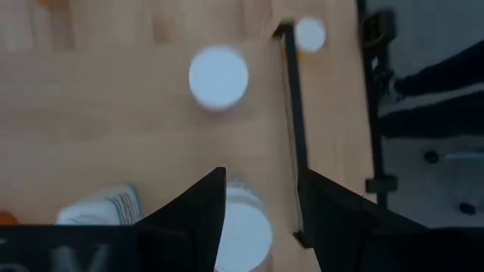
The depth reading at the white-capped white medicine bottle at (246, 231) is 15.2 cm.
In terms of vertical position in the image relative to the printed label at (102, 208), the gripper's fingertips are further up.
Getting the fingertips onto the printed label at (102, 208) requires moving 9.7 cm left, 3.6 cm down and 2.9 cm forward.
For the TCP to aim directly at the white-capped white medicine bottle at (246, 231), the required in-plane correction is 0.9 cm left and 5.1 cm down.
